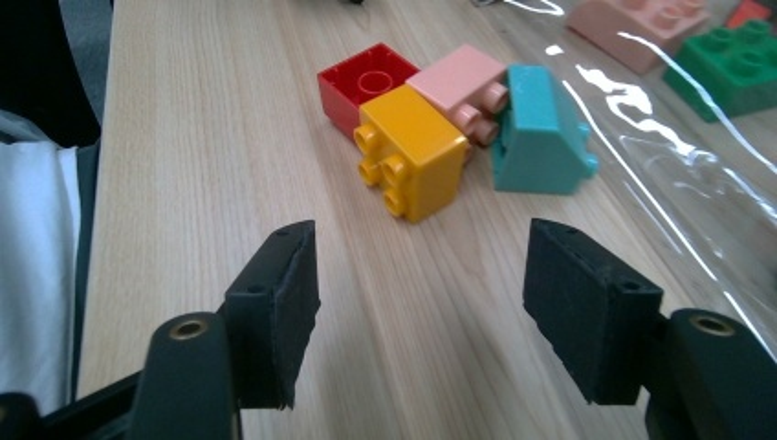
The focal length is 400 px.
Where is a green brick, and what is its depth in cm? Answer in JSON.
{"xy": [726, 57], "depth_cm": 15.7}
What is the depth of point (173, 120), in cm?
16.9
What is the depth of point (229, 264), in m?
0.132
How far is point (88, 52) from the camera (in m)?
0.970
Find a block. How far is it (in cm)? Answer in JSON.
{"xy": [413, 145], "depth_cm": 11.7}
